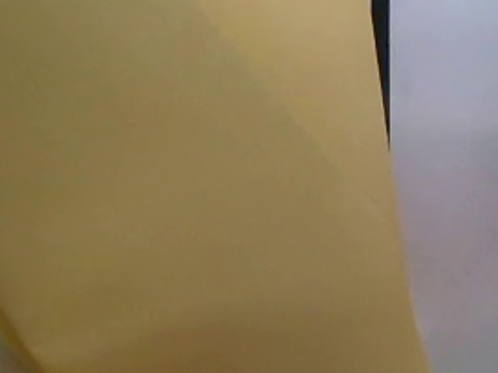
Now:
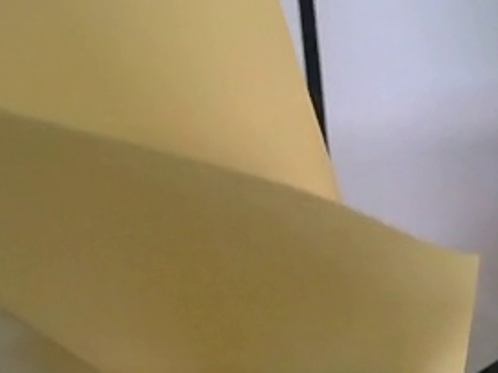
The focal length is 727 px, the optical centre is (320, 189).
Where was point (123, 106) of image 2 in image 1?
[168, 180]
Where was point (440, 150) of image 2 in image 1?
out of view
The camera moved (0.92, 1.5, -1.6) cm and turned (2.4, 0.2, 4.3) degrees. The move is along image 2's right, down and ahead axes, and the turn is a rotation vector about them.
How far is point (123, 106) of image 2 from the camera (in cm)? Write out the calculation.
Same point in image 1: (168, 180)
Lens distortion: small
Corrected for the turn = (168, 180) rotated by (-2.4, -0.2, -4.3) degrees = (166, 222)
Disparity in y = 222 - 106 = 116 px
Pixels from centre = 222 - 189 = 33 px
Depth = (focal length × move down - pixels from centre × move ahead) / disparity = (727 × 1.5 - 33 × (-1.6)) / 116 = (1090.5 - (-52.8)) / 116 = 1143.3 / 116 = 9.9 cm
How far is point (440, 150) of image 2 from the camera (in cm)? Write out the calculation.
Same point in image 1: out of view, so can't triangulate
Depth ≈ 15.1 cm
